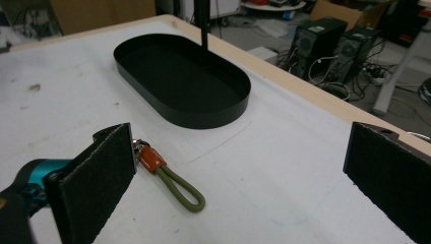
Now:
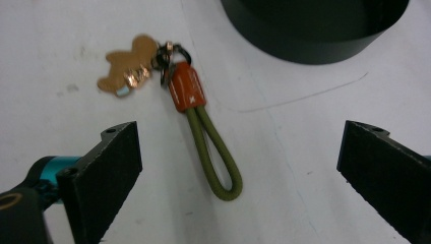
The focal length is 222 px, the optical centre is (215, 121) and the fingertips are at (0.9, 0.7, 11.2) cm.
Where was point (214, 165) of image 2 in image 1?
[182, 194]
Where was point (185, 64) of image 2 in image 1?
[147, 146]
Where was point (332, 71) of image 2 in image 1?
[233, 125]
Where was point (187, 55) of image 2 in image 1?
[146, 143]
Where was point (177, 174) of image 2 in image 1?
[160, 210]
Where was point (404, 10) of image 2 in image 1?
[250, 81]
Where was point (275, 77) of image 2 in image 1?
[203, 138]
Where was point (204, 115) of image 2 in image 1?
[167, 169]
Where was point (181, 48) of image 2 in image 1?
[141, 141]
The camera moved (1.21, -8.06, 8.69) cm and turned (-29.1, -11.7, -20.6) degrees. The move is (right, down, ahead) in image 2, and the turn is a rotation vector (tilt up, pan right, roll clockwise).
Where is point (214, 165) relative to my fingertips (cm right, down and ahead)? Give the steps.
Match in image 1: (182, 194)
Lens distortion: small
Without the rotation = (182, 194) rotated by (29.1, 11.7, 20.6) degrees = (225, 73)
Shift in y = 73 - 165 = -92 px
Pixels from centre = 73 - 121 = -48 px
Depth = (focal length * move down - pixels from centre * move ahead) / shift = (222 * (-8.06) - (-48) * 8.69) / (-92) = (-1789.32 - (-417.12)) / (-92) = -1372.2 / (-92) = 14.9 cm
Right of the camera = (x - centre x) * depth / focal length = (214 - 215) * 14.9 / 222 = -0.1 cm
Down from the camera = (y - centre y) * depth / focal length = (165 - 121) * 14.9 / 222 = 3.0 cm
From the fingertips = (right, down, depth) - fingertips = (-0.1, 3.0, 14.9) - (0.9, 0.7, 11.2) = (-1.0, 2.3, 3.7) cm
Between the fingers? no
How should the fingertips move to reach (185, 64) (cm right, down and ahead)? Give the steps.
Match in image 1: (147, 146)
Lens distortion: small
Without the rotation = (147, 146) rotated by (29.1, 11.7, 20.6) degrees = (207, 12)
Shift in y = 12 - 64 = -52 px
Pixels from centre = 12 - 121 = -109 px
Depth = (focal length * move down - pixels from centre * move ahead) / shift = (222 * (-8.06) - (-109) * 8.69) / (-52) = (-1789.32 - (-947.21)) / (-52) = -842.11 / (-52) = 16.2 cm
Right of the camera = (x - centre x) * depth / focal length = (185 - 215) * 16.2 / 222 = -2.2 cm
Down from the camera = (y - centre y) * depth / focal length = (64 - 121) * 16.2 / 222 = -4.2 cm
From the fingertips = (right, down, depth) - fingertips = (-2.2, -4.2, 16.2) - (0.9, 0.7, 11.2) = (-3.1, -4.9, 5.0) cm
Between the fingers? no
